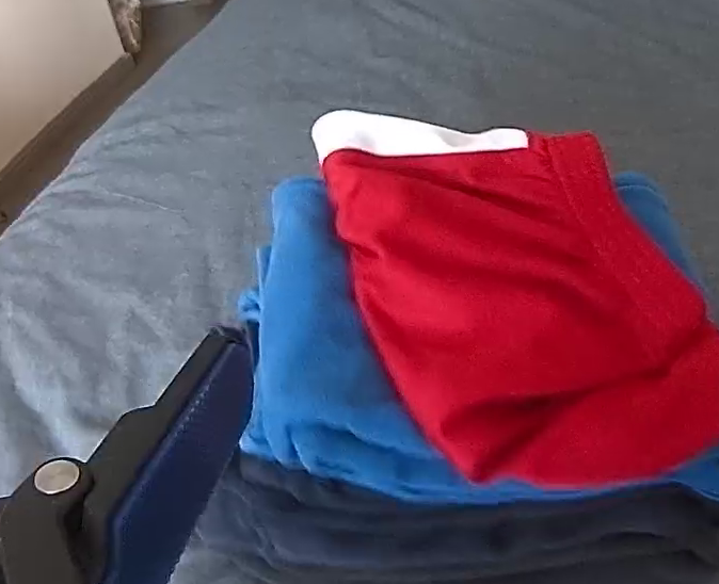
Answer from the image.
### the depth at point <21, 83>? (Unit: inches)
79.8 inches.

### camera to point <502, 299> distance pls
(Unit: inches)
10.1 inches.

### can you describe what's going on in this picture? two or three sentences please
a small stack of folded fabric items sits on a bed with a grey-blue cover, with a red and white piece on top, a bright blue one below it and a dark navy one at the bottom. part of a black gripper with a dark blue pad reaches in from the lower left. a bit of floor and a pale surface show in the top left corner.

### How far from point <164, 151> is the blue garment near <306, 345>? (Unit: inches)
21.6 inches.

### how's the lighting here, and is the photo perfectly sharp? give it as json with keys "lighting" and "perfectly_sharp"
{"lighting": "soft daylight", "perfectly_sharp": false}

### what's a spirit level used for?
it's used to check whether a surface is perfectly horizontal or vertical.

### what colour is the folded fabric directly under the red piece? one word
blue

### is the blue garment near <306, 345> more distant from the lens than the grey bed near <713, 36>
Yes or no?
No.

